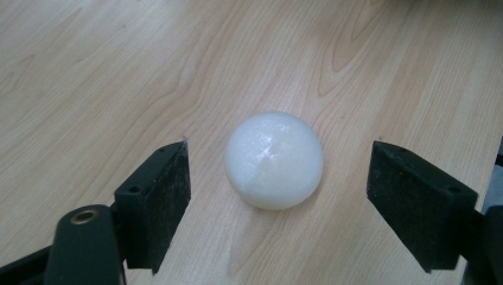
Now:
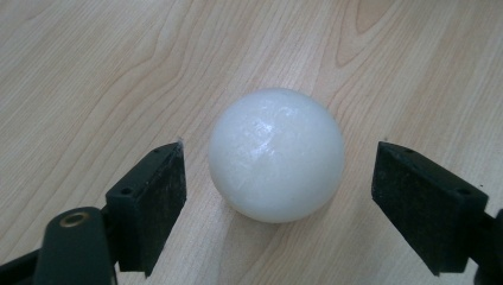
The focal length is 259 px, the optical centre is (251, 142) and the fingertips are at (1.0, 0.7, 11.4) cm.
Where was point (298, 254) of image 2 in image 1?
[292, 237]
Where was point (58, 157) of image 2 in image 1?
[101, 167]
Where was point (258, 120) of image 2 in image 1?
[260, 134]
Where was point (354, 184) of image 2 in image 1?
[334, 183]
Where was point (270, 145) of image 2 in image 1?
[270, 151]
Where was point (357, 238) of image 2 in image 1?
[337, 224]
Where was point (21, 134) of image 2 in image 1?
[71, 149]
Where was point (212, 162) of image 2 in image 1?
[228, 164]
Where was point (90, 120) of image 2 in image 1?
[127, 138]
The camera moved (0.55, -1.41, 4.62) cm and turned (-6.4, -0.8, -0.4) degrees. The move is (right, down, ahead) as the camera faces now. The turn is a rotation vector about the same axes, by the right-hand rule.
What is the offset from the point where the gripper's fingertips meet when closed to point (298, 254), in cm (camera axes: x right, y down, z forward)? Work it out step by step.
Same point in image 1: (292, 237)
Lens distortion: small
Corrected for the turn = (292, 237) rotated by (6.4, 0.8, 0.4) degrees = (294, 206)
Parallax in y = 206 - 254 = -48 px
Pixels from centre = 206 - 142 = 64 px
Depth = (focal length * move down - pixels from centre * move ahead) / parallax = (259 * (-1.41) - 64 * 4.62) / (-48) = (-365.19 - 295.68) / (-48) = -660.87 / (-48) = 13.8 cm
Right of the camera = (x - centre x) * depth / focal length = (298 - 251) * 13.8 / 259 = 2.5 cm
Down from the camera = (y - centre y) * depth / focal length = (254 - 142) * 13.8 / 259 = 6.0 cm
Offset = (right, down, depth) - fingertips = (2.5, 6.0, 13.8) - (1.0, 0.7, 11.4) = (1.5, 5.3, 2.4) cm
Is that point where the fingertips would close? no
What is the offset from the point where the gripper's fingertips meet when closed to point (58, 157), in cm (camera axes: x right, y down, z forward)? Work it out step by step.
Same point in image 1: (101, 167)
Lens distortion: small
Corrected for the turn = (101, 167) rotated by (6.4, 0.8, 0.4) degrees = (106, 137)
Parallax in x = 106 - 58 = 48 px
Pixels from centre = 106 - 251 = -145 px
Depth = (focal length * move right - pixels from centre * move ahead) / parallax = (259 * 0.55 - (-145) * 4.62) / 48 = (142.45 - (-669.9)) / 48 = 812.35 / 48 = 16.9 cm
Right of the camera ≈ -12.8 cm
Down from the camera ≈ 1.0 cm
Offset = (right, down, depth) - fingertips = (-12.8, 1.0, 16.9) - (1.0, 0.7, 11.4) = (-13.8, 0.3, 5.5) cm
Is that point where the fingertips would close? no
